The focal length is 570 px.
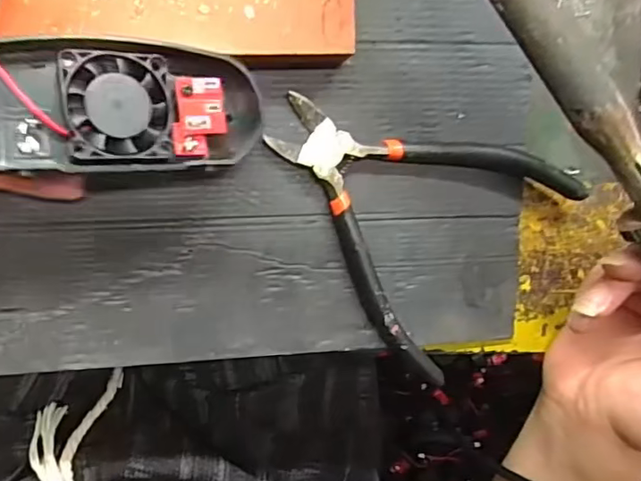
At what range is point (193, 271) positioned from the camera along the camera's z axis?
0.866 ft

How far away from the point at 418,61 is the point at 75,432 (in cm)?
28.5

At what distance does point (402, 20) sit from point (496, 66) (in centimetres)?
5.1

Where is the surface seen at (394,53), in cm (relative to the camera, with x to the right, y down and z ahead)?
(3.4, -8.8, 27.9)

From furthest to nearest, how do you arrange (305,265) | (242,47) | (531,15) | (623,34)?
(623,34), (305,265), (242,47), (531,15)

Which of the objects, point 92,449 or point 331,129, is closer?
point 331,129

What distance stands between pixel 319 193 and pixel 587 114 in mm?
115

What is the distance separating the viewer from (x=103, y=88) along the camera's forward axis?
212 mm

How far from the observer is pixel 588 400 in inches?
10.91

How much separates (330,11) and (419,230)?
4.32 inches

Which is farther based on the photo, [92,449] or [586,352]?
[92,449]

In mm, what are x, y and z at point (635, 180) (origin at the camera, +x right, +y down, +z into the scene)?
(120, -23, 232)

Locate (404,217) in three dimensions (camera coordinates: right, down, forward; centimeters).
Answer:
(4.0, -1.1, 28.5)

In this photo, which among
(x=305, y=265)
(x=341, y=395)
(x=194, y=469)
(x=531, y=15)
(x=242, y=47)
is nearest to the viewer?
(x=531, y=15)

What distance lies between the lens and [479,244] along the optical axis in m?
0.297

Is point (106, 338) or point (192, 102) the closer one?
point (192, 102)

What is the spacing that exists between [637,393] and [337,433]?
0.194 m

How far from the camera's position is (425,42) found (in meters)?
0.281

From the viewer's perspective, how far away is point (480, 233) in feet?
0.973

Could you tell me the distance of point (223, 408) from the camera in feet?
1.220

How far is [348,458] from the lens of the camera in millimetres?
392

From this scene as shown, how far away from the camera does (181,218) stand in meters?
0.262

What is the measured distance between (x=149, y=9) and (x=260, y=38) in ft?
0.152
